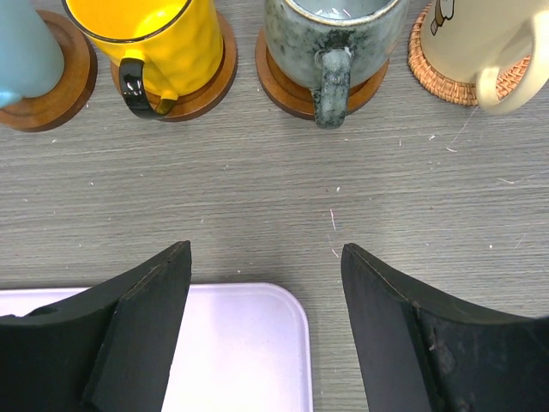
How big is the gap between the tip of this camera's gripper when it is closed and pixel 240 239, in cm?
12.5

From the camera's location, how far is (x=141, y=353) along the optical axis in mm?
94

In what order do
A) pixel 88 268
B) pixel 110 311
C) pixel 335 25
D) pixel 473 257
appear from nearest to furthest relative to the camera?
pixel 110 311 → pixel 335 25 → pixel 473 257 → pixel 88 268

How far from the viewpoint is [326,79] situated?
0.627 ft

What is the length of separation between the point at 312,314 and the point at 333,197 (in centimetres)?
9.3

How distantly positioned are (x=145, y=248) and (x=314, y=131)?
0.555 ft

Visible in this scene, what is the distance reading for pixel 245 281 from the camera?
0.27m

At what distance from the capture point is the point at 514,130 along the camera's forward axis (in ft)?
0.87

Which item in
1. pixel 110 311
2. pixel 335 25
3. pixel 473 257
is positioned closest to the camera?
pixel 110 311

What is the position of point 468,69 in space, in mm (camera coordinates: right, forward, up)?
(147, 246, 104)

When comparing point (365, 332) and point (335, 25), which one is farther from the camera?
point (335, 25)

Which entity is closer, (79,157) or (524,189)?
(524,189)

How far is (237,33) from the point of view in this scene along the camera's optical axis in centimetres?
29.2

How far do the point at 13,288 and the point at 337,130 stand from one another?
0.30m

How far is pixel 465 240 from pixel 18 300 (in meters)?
0.36

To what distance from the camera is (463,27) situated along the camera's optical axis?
0.718 feet

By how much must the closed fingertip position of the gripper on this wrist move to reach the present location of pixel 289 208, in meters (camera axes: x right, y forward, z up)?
(0.018, 0.122, 0.019)

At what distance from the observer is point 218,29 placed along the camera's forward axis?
25.2cm

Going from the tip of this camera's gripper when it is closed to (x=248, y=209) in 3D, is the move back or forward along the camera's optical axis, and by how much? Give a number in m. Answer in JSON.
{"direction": "forward", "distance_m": 0.125}

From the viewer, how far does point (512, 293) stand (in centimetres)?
25.1

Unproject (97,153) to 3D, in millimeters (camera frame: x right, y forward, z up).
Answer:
(-149, 290, 49)

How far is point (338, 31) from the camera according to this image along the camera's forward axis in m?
0.19

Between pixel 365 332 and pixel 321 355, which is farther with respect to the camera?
pixel 321 355

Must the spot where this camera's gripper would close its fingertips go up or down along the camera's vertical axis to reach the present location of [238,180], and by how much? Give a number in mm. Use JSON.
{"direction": "up", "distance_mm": 42}

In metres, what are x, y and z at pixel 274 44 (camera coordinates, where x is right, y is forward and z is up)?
(0.003, 0.223, 0.110)

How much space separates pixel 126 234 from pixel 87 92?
130mm

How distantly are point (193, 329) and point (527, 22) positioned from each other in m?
0.30
